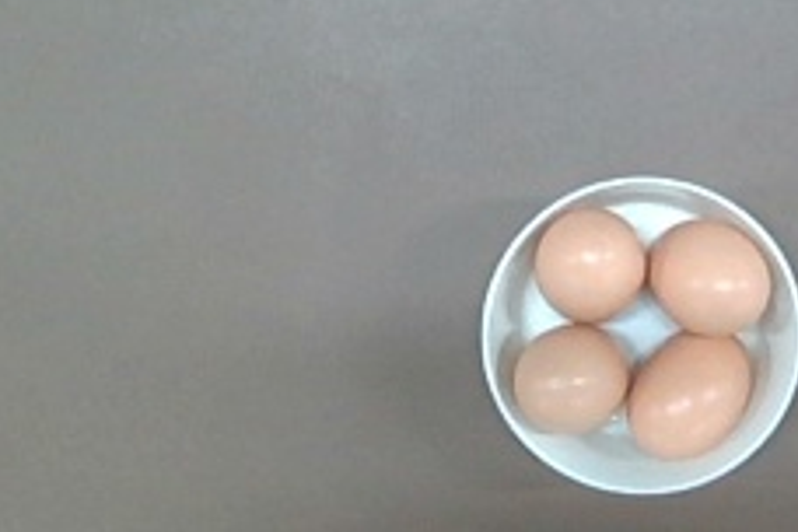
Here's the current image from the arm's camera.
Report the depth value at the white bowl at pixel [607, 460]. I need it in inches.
20.3 inches.

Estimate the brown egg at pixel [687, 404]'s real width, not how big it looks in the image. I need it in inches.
1.8 inches.

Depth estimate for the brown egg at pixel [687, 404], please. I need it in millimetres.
503 millimetres.

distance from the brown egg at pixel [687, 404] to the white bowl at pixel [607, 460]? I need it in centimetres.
3.9 centimetres.

